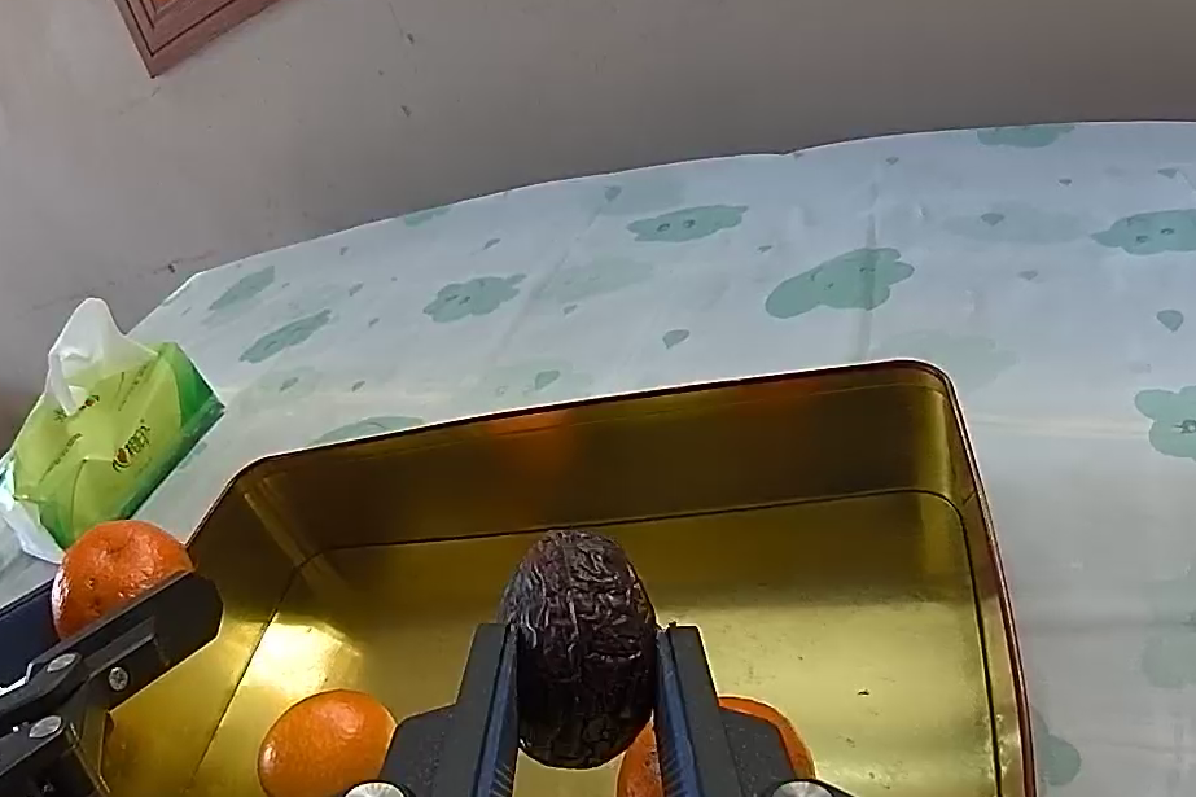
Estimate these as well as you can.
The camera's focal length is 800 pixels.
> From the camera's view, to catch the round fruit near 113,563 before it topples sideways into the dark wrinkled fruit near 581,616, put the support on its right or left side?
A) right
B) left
A
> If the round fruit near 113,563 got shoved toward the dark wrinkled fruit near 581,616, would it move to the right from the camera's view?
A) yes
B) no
A
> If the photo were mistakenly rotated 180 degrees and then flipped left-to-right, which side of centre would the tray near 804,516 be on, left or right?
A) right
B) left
A
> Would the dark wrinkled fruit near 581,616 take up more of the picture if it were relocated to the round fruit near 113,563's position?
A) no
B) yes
A
